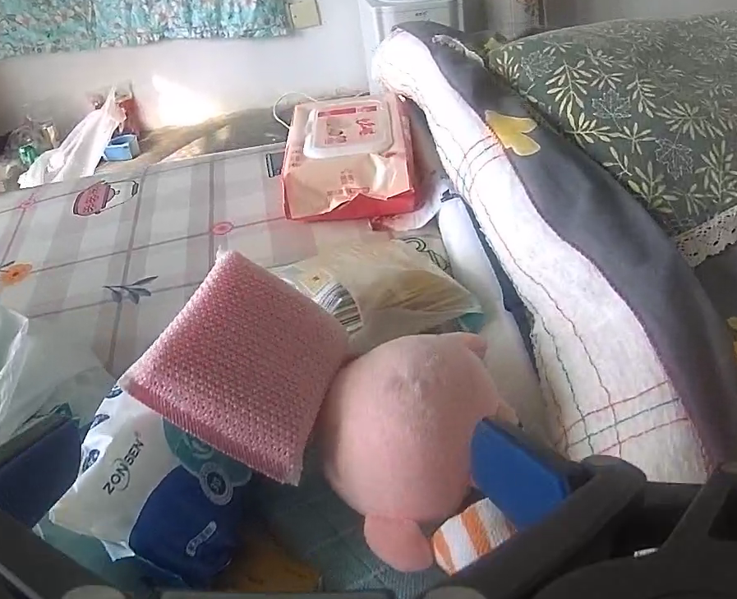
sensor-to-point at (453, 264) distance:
18.0 inches
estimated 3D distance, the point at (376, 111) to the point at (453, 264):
7.8 inches
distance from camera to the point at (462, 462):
10.3 inches
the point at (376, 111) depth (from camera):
22.4 inches
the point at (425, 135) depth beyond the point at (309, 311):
9.6 inches
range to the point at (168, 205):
23.3 inches
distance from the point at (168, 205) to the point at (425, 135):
10.4 inches
